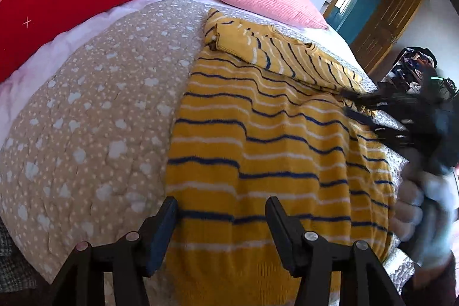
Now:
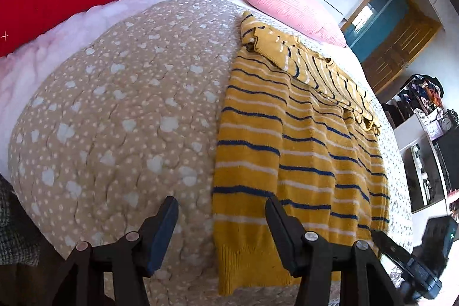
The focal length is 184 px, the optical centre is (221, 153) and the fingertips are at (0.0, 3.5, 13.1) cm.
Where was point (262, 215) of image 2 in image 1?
[216, 240]
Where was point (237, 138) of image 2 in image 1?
[186, 154]
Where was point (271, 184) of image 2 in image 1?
[225, 203]
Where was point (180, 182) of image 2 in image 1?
[129, 209]
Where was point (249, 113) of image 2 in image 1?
[202, 122]
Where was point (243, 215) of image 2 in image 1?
[193, 242]
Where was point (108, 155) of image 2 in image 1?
[65, 188]
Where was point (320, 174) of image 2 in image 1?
[296, 178]
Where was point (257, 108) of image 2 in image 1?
[213, 113]
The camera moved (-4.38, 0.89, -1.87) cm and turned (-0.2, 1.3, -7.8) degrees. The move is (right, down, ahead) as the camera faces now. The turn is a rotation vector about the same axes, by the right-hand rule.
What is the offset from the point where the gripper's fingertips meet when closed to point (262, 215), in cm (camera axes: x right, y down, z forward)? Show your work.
Match in image 1: (216, 240)
Lens distortion: small
Corrected for the turn = (216, 240) rotated by (0.2, -1.3, 7.8) degrees = (200, 238)
Disparity in x = 200 − 262 = -62 px
Pixels from centre = 200 − 221 = -21 px
Depth = (focal length × move right − pixels from centre × move ahead) ÷ disparity = (184 × (-4.38) − (-21) × (-1.87)) ÷ (-62) = (-805.92 − 39.27) ÷ (-62) = -845.19 ÷ (-62) = 13.6 cm
Right of the camera ≈ 3.2 cm
Down from the camera ≈ 4.8 cm
Offset = (right, down, depth) − fingertips = (3.2, 4.8, 13.6) − (0.0, 3.5, 13.1) = (3.2, 1.3, 0.5) cm
Between the fingers? maybe
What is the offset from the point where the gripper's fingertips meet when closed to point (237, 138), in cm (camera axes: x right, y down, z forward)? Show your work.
Match in image 1: (186, 154)
Lens distortion: small
Corrected for the turn = (186, 154) rotated by (0.2, -1.3, 7.8) degrees = (182, 148)
Disparity in x = 182 − 237 = -55 px
Pixels from centre = 182 − 221 = -39 px
Depth = (focal length × move right − pixels from centre × move ahead) ÷ disparity = (184 × (-4.38) − (-39) × (-1.87)) ÷ (-55) = (-805.92 − 72.93) ÷ (-55) = -878.85 ÷ (-55) = 16.0 cm
Right of the camera = (x − centre x) × depth ÷ focal length = (237 − 221) × 16.0 ÷ 184 = 1.4 cm
Down from the camera = (y − centre y) × depth ÷ focal length = (138 − 153) × 16.0 ÷ 184 = -1.3 cm
Offset = (right, down, depth) − fingertips = (1.4, -1.3, 16.0) − (0.0, 3.5, 13.1) = (1.4, -4.8, 2.9) cm
Between the fingers? no
